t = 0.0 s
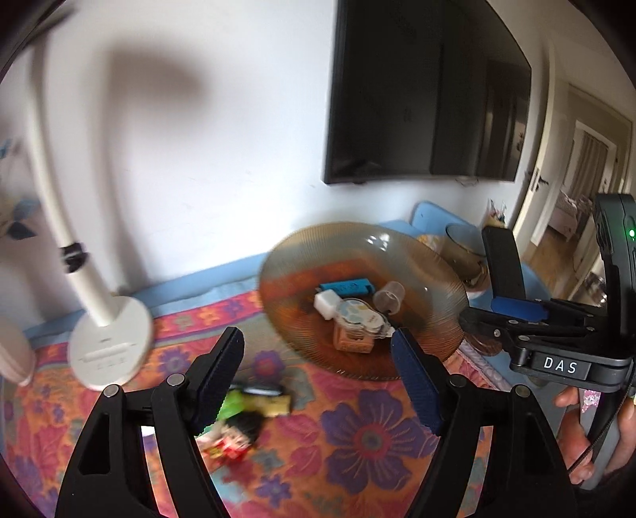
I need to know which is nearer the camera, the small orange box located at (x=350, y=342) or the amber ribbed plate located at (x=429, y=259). small orange box
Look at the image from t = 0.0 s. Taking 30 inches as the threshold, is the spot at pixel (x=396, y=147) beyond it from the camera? no
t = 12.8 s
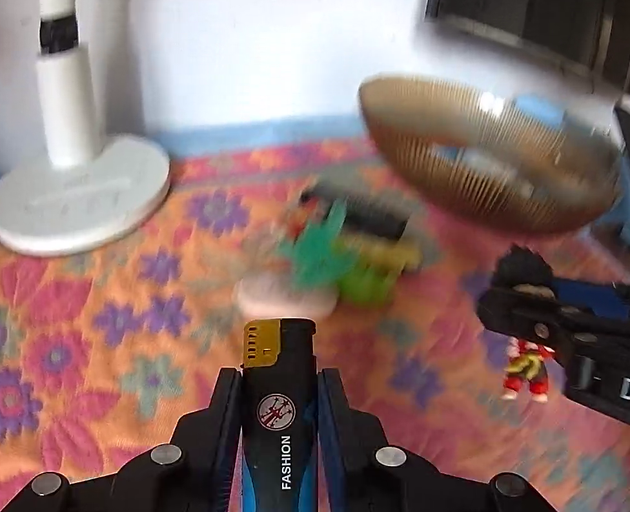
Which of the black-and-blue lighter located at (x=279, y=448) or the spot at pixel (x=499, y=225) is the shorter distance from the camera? black-and-blue lighter located at (x=279, y=448)
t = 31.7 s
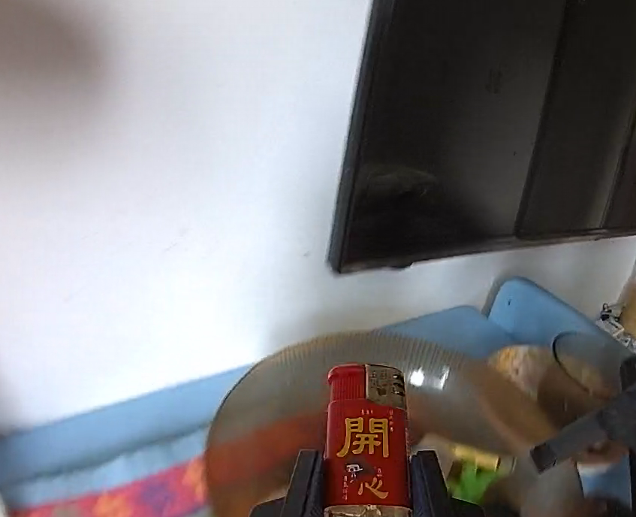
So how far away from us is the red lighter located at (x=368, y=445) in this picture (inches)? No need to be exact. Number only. 4
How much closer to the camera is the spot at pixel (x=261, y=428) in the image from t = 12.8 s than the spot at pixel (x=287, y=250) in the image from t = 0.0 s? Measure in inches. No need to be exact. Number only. 9
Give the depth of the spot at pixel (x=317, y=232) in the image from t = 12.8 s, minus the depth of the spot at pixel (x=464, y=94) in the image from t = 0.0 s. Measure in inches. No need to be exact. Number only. -4
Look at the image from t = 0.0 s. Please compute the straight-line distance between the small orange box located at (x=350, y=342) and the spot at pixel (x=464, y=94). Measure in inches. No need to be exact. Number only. 20
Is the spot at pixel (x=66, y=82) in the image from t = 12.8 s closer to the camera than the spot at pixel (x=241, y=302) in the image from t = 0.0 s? yes
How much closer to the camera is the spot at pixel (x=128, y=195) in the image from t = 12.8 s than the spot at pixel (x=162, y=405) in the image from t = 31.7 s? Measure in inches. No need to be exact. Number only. 5
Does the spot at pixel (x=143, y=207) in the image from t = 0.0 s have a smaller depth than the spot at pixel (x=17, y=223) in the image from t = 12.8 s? no
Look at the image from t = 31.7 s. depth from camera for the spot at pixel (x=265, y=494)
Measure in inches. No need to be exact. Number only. 12
